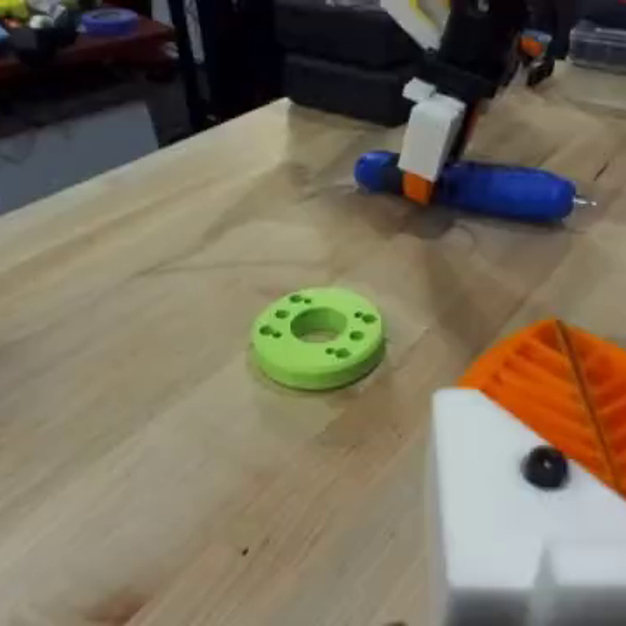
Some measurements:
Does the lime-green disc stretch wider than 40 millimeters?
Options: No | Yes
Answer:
Yes
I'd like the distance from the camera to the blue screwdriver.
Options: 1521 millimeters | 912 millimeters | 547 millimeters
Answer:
547 millimeters
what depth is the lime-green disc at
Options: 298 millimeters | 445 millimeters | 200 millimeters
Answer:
445 millimeters
